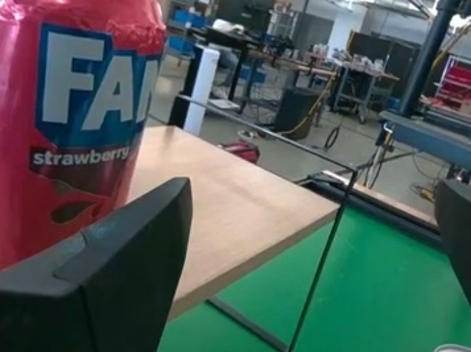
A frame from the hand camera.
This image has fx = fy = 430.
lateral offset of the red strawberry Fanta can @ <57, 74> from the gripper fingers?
0.078 m left

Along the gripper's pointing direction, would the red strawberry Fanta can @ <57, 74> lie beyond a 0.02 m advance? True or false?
True

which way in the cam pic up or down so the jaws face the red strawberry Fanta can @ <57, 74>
Up

